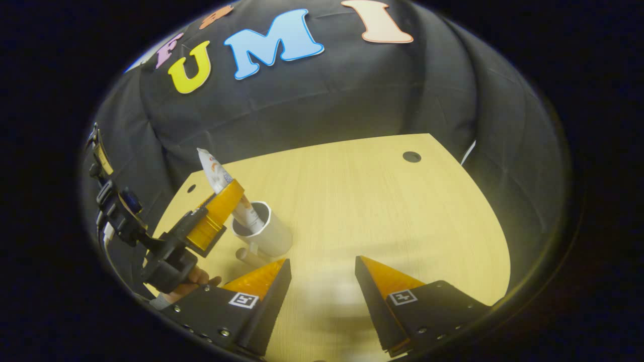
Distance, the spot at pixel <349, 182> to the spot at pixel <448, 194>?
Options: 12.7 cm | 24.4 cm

24.4 cm

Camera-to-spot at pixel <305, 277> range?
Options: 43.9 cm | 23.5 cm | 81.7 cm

23.5 cm

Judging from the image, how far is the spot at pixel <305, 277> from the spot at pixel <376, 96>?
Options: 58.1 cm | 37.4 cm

58.1 cm

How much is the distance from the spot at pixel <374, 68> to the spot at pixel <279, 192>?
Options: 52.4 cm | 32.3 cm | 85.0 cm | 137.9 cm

52.4 cm

